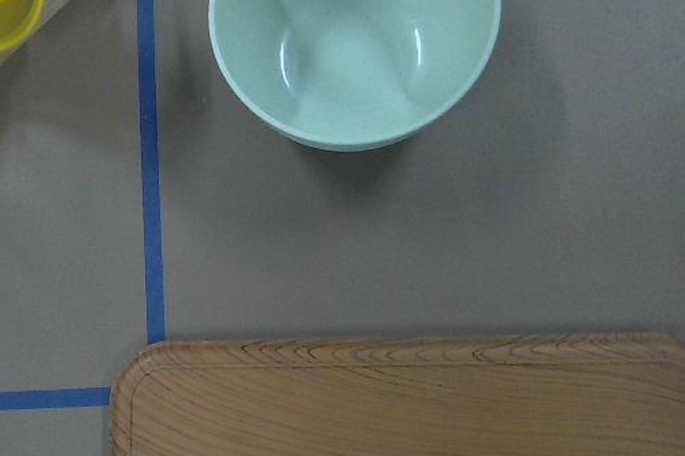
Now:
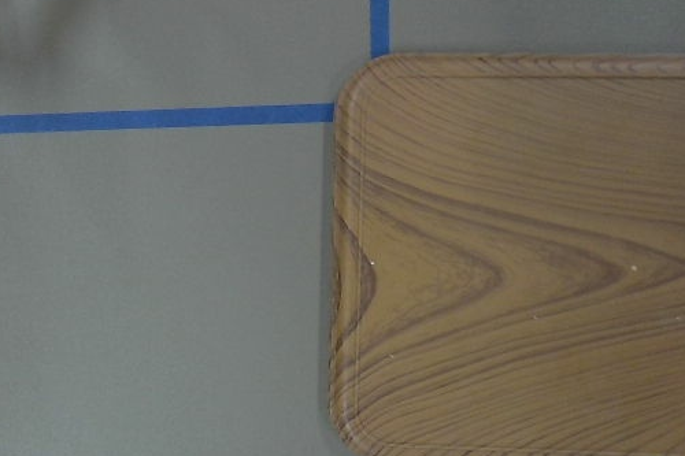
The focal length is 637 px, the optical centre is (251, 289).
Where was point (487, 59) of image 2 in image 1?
[248, 348]
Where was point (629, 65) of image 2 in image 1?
[387, 352]
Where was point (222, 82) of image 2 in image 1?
[6, 369]
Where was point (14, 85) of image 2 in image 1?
out of view
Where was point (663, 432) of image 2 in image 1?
out of view
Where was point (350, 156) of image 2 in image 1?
[118, 448]
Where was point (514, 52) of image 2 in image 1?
[281, 337]
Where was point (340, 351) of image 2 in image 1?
out of view
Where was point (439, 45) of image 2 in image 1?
[209, 331]
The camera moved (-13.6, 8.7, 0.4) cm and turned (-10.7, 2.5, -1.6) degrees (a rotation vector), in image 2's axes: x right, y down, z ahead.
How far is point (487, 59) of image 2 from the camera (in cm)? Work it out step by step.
In image 1: (248, 348)
Lens distortion: small
With the camera's turn undone = (248, 348) rotated by (10.7, -2.5, 1.6) degrees = (220, 228)
Parallax in x = 220 − 487 = -267 px
Pixels from centre = 220 − 251 = -31 px
Depth = (focal length × move right − pixels from centre × move ahead) ÷ parallax = (637 × (-13.6) − (-31) × 0.4) ÷ (-267) = (-8663.2 − (-12.4)) ÷ (-267) = -8650.8 ÷ (-267) = 32.4 cm
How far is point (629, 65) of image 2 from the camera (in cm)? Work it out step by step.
In image 1: (387, 352)
Lens distortion: small
With the camera's turn undone = (387, 352) rotated by (10.7, -2.5, 1.6) degrees = (358, 236)
Parallax in x = 358 − 629 = -271 px
Pixels from centre = 358 − 251 = 107 px
Depth = (focal length × move right − pixels from centre × move ahead) ÷ parallax = (637 × (-13.6) − 107 × 0.4) ÷ (-271) = (-8663.2 − 42.8) ÷ (-271) = -8706 ÷ (-271) = 32.1 cm
